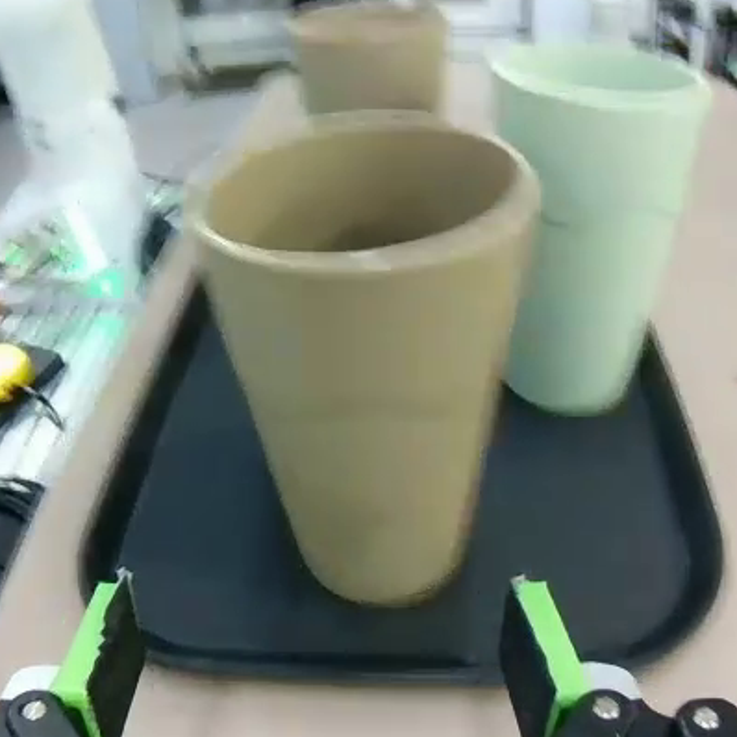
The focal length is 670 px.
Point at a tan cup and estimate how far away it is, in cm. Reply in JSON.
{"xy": [386, 354], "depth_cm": 14.7}
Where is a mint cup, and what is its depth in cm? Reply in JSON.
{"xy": [604, 119], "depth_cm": 19.1}
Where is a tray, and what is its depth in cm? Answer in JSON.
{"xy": [595, 506], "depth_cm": 26.3}
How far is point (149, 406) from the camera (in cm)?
33.2
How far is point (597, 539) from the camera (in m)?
0.25
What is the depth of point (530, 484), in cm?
27.7
